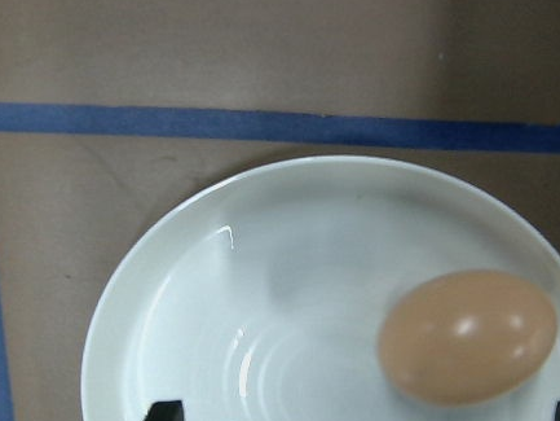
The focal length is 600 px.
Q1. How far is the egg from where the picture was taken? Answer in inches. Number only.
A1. 8

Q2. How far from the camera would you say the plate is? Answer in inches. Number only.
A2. 8

